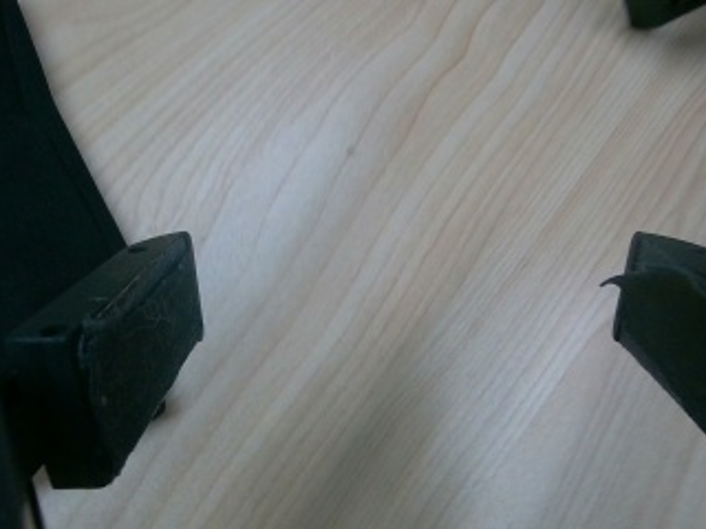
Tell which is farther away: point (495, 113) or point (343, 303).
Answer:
point (495, 113)
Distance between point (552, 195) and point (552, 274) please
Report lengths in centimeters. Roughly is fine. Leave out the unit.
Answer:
3
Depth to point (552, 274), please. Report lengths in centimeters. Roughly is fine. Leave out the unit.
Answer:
17
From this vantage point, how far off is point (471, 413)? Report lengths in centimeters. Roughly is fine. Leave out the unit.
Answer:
15
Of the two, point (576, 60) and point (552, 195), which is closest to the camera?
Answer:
point (552, 195)
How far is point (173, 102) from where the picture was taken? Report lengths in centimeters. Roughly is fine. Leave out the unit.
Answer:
18
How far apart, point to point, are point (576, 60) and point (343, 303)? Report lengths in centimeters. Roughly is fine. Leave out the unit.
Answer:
16
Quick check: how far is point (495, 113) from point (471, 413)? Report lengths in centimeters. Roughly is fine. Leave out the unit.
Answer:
12
